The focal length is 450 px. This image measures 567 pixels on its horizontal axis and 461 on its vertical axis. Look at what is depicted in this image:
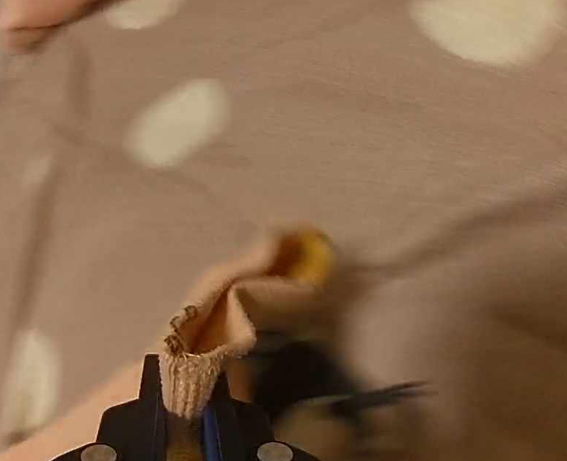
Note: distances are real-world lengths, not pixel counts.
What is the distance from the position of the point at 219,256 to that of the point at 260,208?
0.03 m

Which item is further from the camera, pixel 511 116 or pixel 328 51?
pixel 328 51

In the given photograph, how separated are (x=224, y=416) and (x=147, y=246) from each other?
6.76 inches

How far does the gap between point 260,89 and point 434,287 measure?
15.7 cm

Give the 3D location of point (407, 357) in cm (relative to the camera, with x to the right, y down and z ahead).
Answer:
(4.2, 4.0, 14.1)

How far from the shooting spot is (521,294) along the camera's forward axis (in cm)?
12.8

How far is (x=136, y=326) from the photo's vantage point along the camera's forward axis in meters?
0.22

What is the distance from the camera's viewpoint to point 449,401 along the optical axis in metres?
0.13

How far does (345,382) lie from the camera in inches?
5.86

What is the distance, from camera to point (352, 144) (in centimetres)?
19.4

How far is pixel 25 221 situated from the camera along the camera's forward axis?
1.112ft

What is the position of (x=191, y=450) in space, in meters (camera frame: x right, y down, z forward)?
(-0.020, 0.052, 0.097)

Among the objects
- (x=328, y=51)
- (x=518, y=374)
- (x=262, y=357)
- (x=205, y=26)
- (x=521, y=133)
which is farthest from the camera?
(x=205, y=26)

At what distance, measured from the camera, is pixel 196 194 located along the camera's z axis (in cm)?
24.2

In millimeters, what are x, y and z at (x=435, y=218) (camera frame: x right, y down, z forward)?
(55, -5, 157)

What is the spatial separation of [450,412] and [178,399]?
0.274ft

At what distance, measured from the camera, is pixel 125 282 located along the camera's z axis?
24.3cm

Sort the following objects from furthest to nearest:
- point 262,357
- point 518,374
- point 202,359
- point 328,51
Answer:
point 328,51 > point 262,357 > point 518,374 > point 202,359

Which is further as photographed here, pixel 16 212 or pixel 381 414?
pixel 16 212

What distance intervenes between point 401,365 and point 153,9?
0.35 m

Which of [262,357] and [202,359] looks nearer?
[202,359]

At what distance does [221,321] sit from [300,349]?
59 mm

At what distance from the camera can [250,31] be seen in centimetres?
28.4
